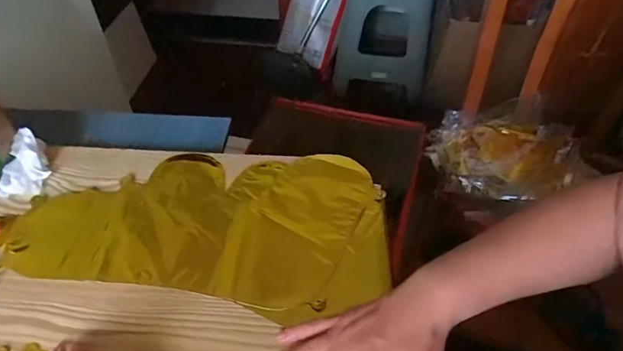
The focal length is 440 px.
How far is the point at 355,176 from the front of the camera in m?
0.543

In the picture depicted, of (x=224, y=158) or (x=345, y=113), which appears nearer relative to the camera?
(x=224, y=158)

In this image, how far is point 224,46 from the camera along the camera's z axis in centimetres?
217.0

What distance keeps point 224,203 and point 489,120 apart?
69.4 cm

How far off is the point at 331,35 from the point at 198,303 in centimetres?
169.8

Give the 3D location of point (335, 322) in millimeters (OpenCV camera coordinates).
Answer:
(21, 131, 382)

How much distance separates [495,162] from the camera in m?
0.875

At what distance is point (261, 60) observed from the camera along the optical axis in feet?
6.792

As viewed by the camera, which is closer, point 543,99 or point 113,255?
point 113,255

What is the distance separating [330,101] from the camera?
224.5 cm

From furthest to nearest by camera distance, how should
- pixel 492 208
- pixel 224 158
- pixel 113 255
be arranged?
pixel 492 208 → pixel 224 158 → pixel 113 255

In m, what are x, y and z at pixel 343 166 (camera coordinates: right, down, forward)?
(0.039, -0.010, 0.553)

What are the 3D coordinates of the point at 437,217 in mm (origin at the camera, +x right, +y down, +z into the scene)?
(231, 80, 820)

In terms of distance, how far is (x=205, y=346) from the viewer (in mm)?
388

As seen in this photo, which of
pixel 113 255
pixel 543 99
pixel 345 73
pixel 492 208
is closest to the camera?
pixel 113 255

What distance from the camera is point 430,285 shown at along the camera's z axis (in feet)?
1.173

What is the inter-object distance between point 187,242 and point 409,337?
0.256m

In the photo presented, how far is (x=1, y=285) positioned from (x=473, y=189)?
74.8cm

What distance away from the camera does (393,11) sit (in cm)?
177.2

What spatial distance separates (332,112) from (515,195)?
1.475 feet

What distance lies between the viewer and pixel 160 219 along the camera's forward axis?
486 mm

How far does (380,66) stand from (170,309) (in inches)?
71.74
